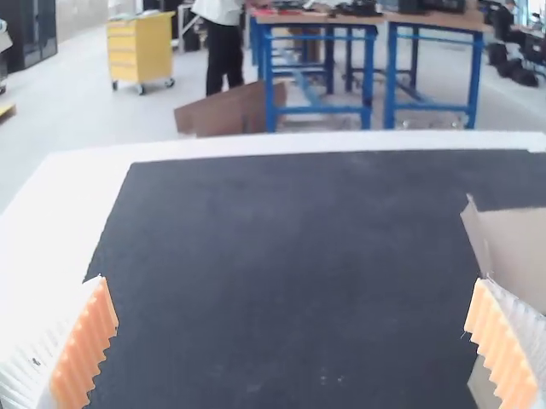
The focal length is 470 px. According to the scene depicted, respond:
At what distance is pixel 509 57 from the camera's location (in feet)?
19.471

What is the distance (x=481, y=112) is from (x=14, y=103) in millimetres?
5079

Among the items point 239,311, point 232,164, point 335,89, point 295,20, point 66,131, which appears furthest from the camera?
point 335,89

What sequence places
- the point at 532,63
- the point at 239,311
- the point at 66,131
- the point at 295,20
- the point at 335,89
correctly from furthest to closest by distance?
the point at 532,63
the point at 335,89
the point at 66,131
the point at 295,20
the point at 239,311

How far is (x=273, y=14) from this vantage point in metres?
2.655

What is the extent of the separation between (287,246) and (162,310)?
20.0 cm

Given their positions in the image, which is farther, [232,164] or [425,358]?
[232,164]

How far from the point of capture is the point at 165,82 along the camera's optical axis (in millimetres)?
4826

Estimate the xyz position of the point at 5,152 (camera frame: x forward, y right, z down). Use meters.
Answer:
(3.097, -2.345, -0.488)

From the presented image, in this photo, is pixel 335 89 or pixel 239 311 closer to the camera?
pixel 239 311

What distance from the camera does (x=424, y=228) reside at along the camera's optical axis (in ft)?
2.230

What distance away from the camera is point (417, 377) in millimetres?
422

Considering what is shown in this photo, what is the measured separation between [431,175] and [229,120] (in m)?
2.290

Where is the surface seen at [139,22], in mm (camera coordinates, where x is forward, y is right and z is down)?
(4063, -1527, -1880)

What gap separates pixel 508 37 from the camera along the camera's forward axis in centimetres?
601.2

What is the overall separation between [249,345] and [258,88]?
9.144 feet

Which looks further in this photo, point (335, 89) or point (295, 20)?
point (335, 89)

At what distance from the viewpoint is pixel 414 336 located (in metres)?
0.475

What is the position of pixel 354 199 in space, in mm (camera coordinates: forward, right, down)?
(769, 98, -21)

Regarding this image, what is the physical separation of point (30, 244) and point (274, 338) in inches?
17.34

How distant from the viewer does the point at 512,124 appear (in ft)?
12.025

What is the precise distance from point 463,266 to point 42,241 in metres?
0.631

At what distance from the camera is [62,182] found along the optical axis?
2.781 feet
